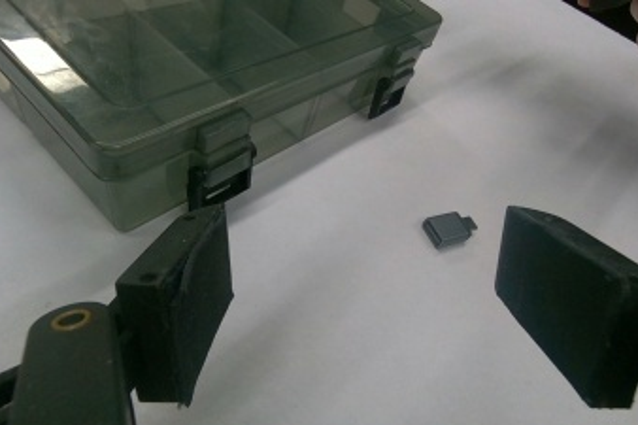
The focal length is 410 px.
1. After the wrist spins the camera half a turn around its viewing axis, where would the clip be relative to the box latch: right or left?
left
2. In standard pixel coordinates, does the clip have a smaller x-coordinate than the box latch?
no
